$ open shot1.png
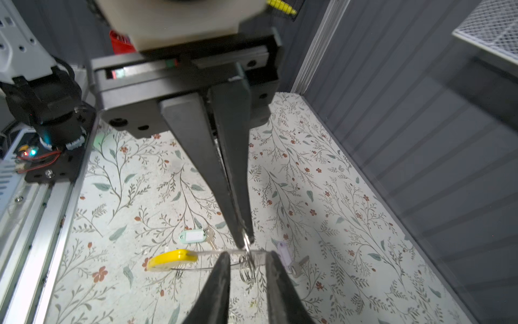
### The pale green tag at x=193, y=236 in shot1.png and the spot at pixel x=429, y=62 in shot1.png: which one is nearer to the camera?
The pale green tag at x=193, y=236 in shot1.png.

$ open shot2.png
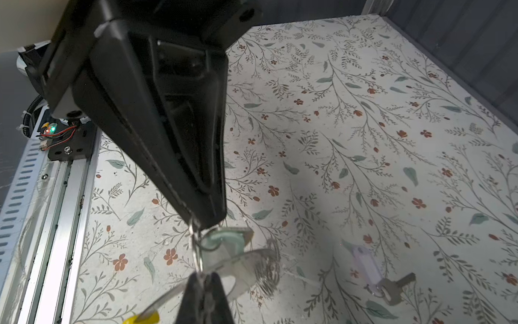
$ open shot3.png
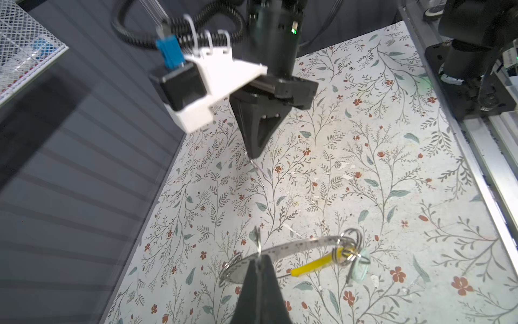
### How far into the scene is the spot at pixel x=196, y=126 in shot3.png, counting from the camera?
Around 148 millimeters.

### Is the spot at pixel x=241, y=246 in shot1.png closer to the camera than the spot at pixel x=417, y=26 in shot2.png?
Yes.

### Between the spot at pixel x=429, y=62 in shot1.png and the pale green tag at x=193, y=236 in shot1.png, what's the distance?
Around 656 millimeters.

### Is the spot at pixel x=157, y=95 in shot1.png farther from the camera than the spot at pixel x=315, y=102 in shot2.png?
No.

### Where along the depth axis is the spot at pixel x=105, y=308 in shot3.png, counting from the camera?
Around 456 millimeters.

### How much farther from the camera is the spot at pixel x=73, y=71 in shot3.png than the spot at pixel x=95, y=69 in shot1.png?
358 millimeters.

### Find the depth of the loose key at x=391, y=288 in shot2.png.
Around 343 millimeters.

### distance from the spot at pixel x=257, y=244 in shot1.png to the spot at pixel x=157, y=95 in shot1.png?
Around 336 millimeters.

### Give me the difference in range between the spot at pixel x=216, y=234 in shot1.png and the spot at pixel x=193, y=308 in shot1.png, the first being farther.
Around 289 millimeters.

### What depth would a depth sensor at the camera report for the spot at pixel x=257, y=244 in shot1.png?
Around 358 millimeters.

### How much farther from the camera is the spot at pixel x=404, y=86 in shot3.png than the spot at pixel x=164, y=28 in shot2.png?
300 millimeters.

